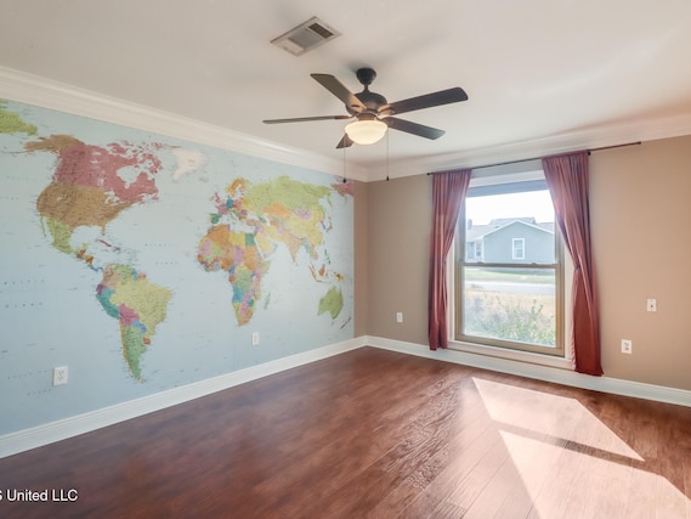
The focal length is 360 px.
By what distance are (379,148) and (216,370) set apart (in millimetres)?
2935

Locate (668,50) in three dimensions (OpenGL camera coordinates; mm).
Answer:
(1900, 1227, -2067)

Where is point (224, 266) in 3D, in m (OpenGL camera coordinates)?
(-1.20, -0.07, -3.67)

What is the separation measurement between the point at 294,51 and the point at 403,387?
3037 mm

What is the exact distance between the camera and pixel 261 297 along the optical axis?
13.1 feet

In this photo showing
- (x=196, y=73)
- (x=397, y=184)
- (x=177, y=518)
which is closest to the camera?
(x=177, y=518)

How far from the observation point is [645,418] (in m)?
2.84

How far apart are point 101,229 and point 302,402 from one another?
217cm

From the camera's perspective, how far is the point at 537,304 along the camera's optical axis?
3.95 meters

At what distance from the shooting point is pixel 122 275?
299 centimetres

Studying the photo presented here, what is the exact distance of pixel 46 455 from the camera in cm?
250

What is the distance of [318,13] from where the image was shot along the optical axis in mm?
1841

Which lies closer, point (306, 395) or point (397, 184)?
point (306, 395)

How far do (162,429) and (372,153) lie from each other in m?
3.49

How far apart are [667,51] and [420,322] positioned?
3503mm

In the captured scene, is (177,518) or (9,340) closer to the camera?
(177,518)

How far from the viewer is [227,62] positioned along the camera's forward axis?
2.33m

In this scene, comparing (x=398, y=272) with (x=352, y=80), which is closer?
(x=352, y=80)

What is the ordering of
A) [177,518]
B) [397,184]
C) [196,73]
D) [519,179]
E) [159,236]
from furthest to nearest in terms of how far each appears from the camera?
1. [397,184]
2. [519,179]
3. [159,236]
4. [196,73]
5. [177,518]

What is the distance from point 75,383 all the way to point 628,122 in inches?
198

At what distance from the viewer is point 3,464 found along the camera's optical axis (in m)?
2.38

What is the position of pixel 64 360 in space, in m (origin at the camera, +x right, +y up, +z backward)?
(-2.03, -0.73, -2.73)

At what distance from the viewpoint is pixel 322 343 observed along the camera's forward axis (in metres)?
4.67
